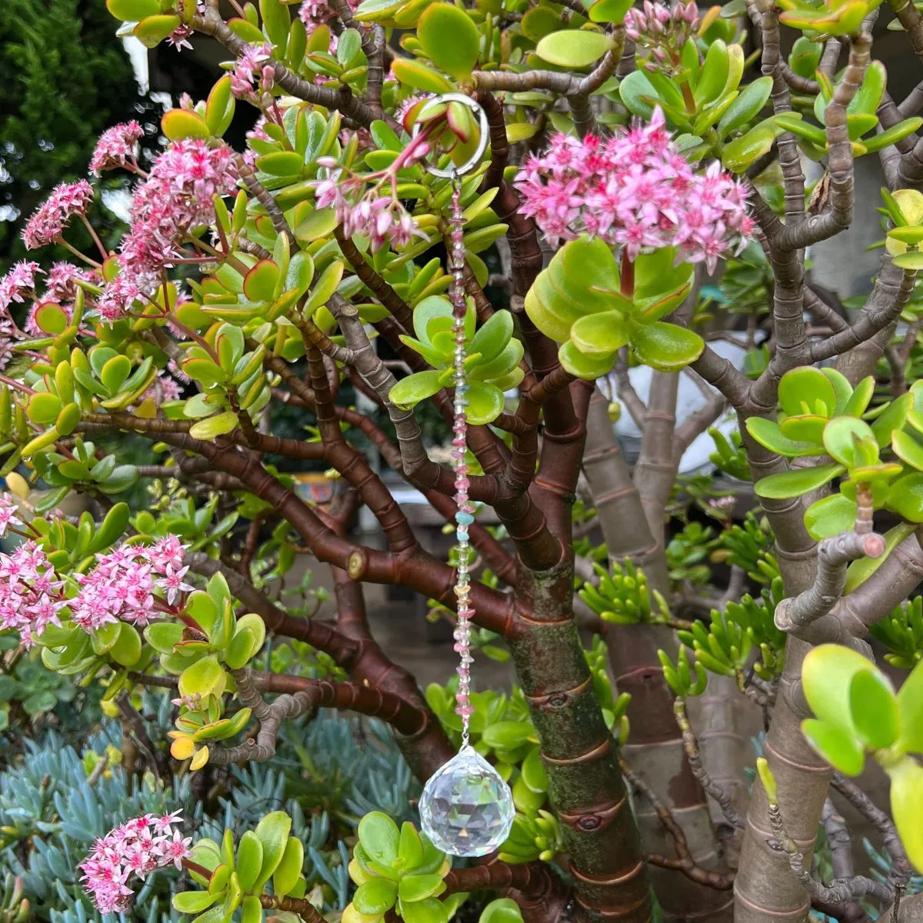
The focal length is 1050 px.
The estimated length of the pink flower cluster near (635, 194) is 7.2 centimeters.
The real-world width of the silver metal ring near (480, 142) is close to 2.8 centimeters.
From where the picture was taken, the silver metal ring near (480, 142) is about 35.2 centimeters away.
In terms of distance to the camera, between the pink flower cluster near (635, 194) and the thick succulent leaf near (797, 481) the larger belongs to the thick succulent leaf.
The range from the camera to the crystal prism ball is 41.5 centimeters.
